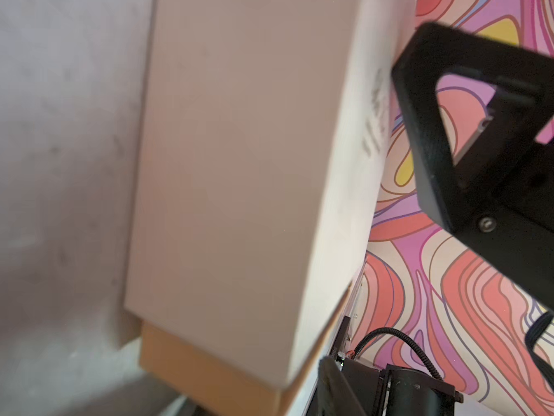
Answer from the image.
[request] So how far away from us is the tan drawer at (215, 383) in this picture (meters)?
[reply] 0.052 m
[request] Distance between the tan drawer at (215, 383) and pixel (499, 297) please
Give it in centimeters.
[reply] 66.9 cm
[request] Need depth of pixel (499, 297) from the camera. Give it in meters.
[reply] 0.535 m
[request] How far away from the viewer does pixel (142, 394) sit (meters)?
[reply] 0.061 m
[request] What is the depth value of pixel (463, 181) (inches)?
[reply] 4.8 in
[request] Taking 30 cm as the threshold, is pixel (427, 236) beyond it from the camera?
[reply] Yep
